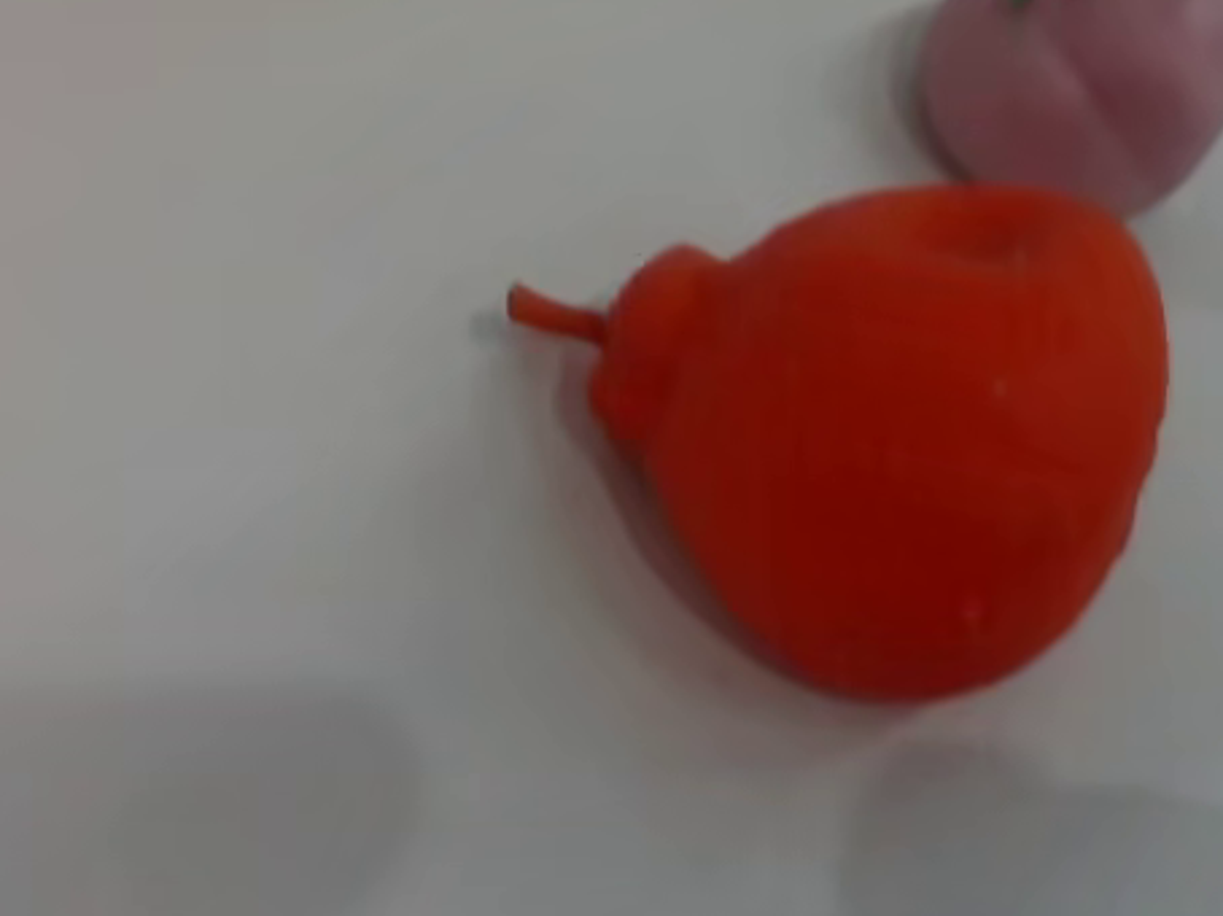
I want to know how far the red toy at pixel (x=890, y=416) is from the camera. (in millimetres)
Around 225 mm

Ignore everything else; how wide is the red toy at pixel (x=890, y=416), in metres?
Around 0.076 m

